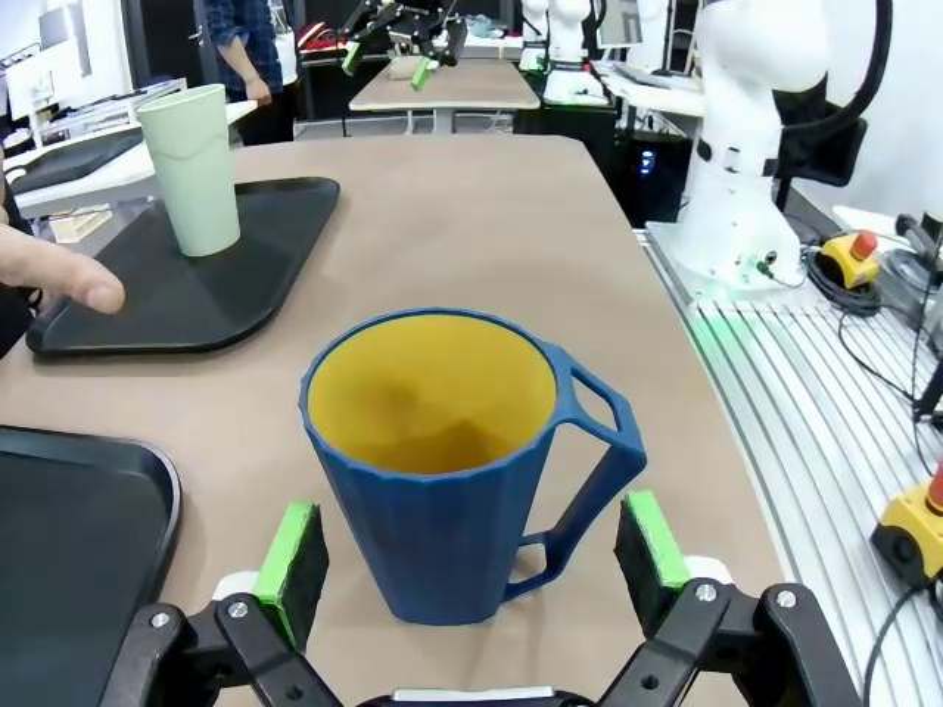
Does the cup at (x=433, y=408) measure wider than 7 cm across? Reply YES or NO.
YES.

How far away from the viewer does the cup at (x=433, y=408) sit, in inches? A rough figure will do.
Maybe 8 in.

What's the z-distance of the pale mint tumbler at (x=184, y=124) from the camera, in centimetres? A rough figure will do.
I'd say 39 cm.

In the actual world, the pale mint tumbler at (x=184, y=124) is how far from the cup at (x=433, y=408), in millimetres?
It's about 379 mm.

